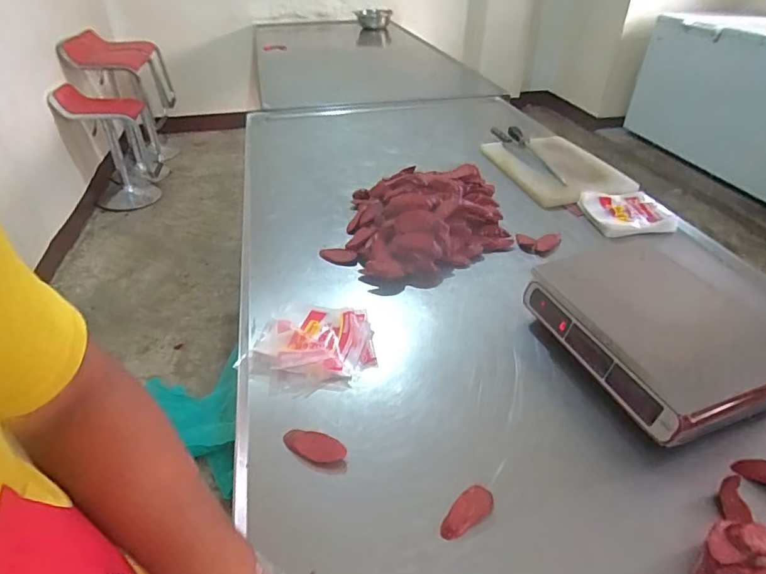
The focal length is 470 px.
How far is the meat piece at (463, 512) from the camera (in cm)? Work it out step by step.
Endpoints: (440, 535), (490, 492)
True size ≈ 8.6 cm
Apparent size = √((490 - 440)² + (535 - 492)²) = 66 px
Depth = focal length × true size / apparent size = 470 × 8.6 / 66 = 61.2 cm
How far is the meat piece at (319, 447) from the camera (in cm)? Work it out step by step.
Endpoints: (282, 439), (346, 455)
True size ≈ 9.6 cm
Apparent size = √((346 - 282)² + (455 - 439)²) = 66 px
Depth = focal length × true size / apparent size = 470 × 9.6 / 66 = 68.4 cm
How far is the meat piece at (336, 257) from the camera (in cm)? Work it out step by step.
Endpoints: (318, 254), (358, 259)
True size ≈ 9.0 cm
Apparent size = √((358 - 318)² + (259 - 254)²) = 40 px
Depth = focal length × true size / apparent size = 470 × 9.0 / 40 = 105.8 cm
